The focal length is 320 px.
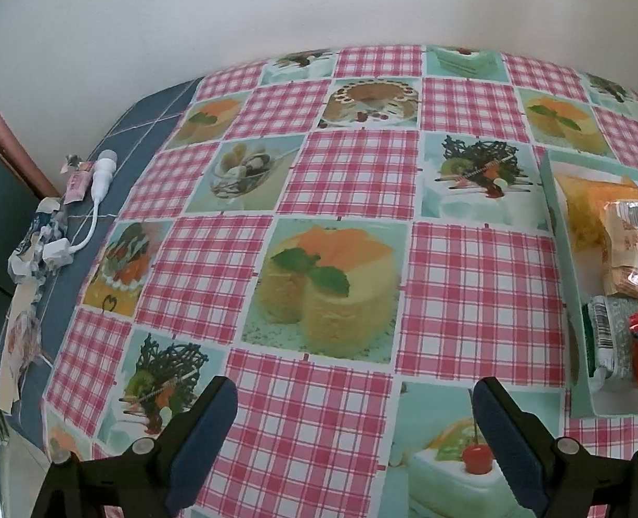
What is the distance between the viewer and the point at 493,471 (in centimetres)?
14.0

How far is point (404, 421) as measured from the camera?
0.577 ft

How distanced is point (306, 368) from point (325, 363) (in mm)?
14

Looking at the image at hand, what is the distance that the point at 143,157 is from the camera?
446 mm

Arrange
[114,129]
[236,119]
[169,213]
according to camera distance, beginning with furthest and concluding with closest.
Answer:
[114,129] → [236,119] → [169,213]

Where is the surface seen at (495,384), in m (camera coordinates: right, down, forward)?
(0.057, 0.040, 0.086)

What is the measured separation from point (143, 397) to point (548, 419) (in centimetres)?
31.4

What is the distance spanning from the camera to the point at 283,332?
0.230 metres

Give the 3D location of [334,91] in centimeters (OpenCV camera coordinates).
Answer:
(1.6, -22.7, 38.8)

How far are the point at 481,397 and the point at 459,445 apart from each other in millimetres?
102

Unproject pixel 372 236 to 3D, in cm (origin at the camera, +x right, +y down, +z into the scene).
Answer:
(4.2, -1.9, 25.5)

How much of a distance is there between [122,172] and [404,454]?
1.781ft

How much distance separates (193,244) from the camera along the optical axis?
302mm

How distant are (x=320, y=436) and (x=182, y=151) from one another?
0.401m

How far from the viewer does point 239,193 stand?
1.066ft

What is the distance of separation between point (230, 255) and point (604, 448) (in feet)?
1.116

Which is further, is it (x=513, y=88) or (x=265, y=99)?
(x=265, y=99)

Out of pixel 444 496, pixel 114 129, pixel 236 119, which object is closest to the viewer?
pixel 444 496

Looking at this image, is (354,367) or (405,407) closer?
(405,407)

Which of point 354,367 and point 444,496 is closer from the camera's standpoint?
point 444,496

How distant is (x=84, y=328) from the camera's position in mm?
293

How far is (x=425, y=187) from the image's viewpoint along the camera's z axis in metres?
0.270

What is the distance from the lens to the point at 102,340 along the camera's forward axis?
275 mm
